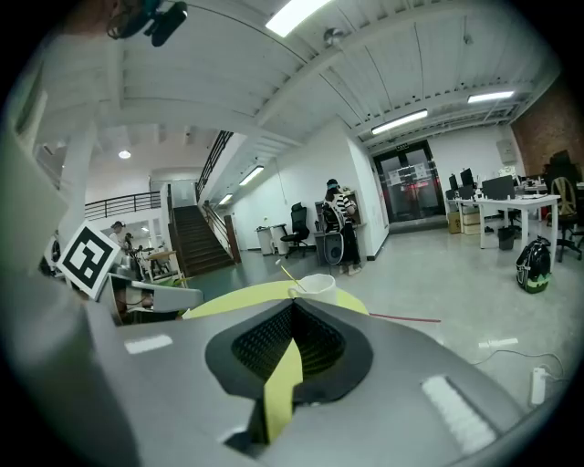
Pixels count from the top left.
Prompt: Report the depth value at the cup at pixel (x=317, y=285). No need to be exact.
Response: The depth is 1 foot.

Prompt: Camera-to-point (x=374, y=222) range? No need to be exact.
Response: Maybe 8 feet.

Prompt: How far into the scene is point (x=287, y=126), counting from the camera? No need to be exact.
Response: About 7 feet from the camera.

Prompt: What depth does the camera see point (x=228, y=160) at? No need to be exact.
Response: Approximately 9 feet.

Prompt: In this picture, how far from the camera is point (x=338, y=127)? No need to be exact.
Response: Somewhere near 7 feet.

Prompt: At what distance from the camera does point (x=271, y=195) appear? No need to be exact.
Response: 12 feet or so.

Prompt: How far off is point (x=400, y=126) from whoever took this picture? No need to be exact.
Response: Depth: 7 feet.

